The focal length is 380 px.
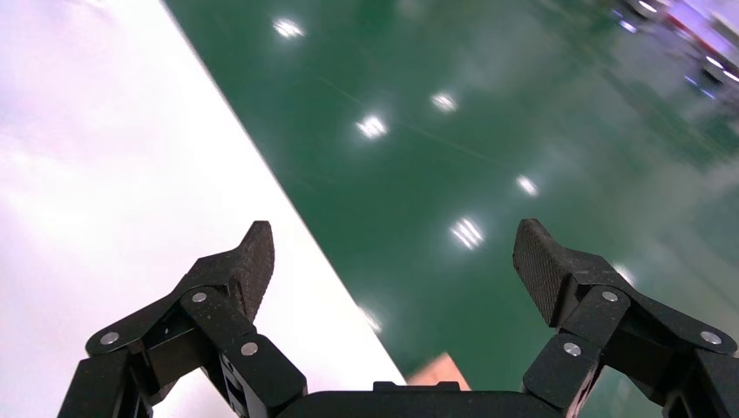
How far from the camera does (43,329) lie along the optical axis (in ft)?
1.364

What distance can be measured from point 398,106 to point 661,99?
1.132 meters

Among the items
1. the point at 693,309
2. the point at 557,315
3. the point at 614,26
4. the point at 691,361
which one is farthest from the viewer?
the point at 614,26

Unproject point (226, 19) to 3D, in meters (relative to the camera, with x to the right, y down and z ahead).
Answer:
(-0.301, -0.400, 0.778)

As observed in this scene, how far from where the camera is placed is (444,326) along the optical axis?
0.598 metres

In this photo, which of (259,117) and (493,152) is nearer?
(259,117)

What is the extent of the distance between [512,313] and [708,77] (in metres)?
1.775

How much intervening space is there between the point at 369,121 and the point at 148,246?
46.2 cm

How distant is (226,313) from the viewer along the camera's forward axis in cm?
9.2

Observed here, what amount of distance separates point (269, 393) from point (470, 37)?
1.200m

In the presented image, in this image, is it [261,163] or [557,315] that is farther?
[261,163]

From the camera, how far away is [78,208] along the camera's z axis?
1.610ft

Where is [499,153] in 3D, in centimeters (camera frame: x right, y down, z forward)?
(29.3, -13.6, 87.0)

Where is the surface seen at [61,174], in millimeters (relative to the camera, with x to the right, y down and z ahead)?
(-416, -52, 504)

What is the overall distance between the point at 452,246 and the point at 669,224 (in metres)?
0.686

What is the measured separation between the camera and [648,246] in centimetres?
89.1

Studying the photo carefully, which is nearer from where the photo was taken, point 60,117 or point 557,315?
point 557,315

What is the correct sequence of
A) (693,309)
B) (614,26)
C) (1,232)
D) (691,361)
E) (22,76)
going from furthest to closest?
(614,26), (693,309), (22,76), (1,232), (691,361)

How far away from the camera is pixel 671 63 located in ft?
5.237

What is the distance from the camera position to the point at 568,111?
1.079 metres

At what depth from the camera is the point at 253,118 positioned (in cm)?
67.0

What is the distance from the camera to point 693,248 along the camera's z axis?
3.131 ft

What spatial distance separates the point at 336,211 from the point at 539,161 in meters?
0.549
